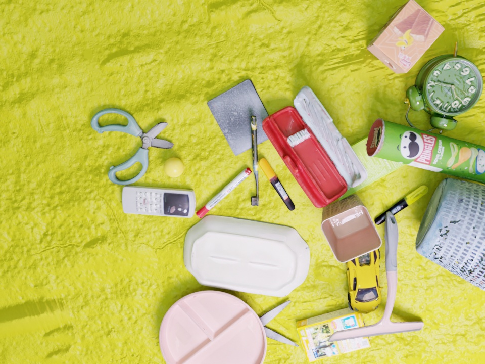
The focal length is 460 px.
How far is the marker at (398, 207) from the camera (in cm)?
91.8
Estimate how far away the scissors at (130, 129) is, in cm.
92.8
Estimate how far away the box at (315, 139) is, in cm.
84.0
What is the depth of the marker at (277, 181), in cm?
92.5
